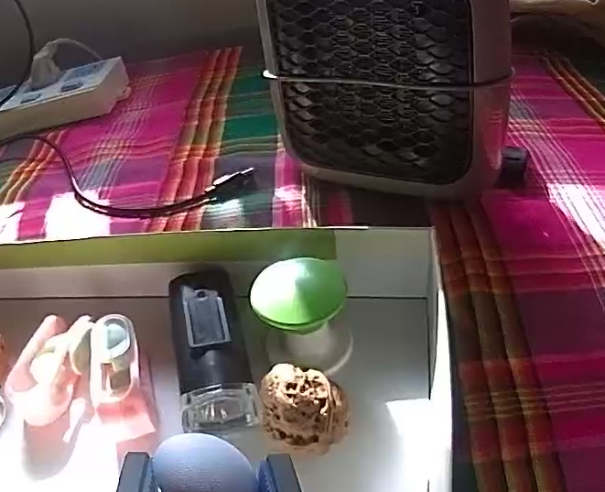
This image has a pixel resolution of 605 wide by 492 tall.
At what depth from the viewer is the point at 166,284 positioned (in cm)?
23.6

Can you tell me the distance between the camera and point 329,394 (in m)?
0.17

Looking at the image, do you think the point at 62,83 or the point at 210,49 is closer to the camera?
the point at 62,83

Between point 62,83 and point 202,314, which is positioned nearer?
point 202,314

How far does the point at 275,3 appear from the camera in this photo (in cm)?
24.2

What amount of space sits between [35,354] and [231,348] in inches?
3.25

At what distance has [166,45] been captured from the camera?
1.829ft

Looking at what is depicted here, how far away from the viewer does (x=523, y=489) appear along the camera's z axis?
0.16 m

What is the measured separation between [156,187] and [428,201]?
0.15m

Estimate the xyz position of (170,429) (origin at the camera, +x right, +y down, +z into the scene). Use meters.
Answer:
(-0.046, 0.064, 0.187)

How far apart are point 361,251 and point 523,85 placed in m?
0.26

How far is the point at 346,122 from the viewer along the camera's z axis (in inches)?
10.27

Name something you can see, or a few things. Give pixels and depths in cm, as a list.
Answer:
- small grey heater [383,49]: 23.2 cm

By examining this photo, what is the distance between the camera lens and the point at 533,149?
0.31m

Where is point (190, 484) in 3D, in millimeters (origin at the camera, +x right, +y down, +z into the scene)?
(-21, 46, 101)

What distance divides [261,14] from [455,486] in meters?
0.22

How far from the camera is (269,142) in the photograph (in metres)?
0.35

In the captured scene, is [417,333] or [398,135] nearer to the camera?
[417,333]
